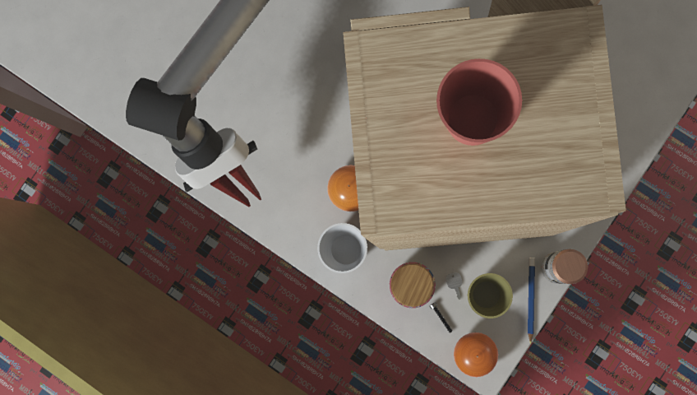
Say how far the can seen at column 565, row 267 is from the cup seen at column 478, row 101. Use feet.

1.5 feet

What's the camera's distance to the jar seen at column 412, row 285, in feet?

4.6 feet

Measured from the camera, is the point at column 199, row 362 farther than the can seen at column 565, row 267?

Yes

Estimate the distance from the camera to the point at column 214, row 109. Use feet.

5.1 feet

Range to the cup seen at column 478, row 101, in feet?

3.3 feet

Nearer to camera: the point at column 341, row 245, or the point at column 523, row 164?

The point at column 523, row 164

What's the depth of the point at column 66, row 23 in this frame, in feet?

5.3 feet

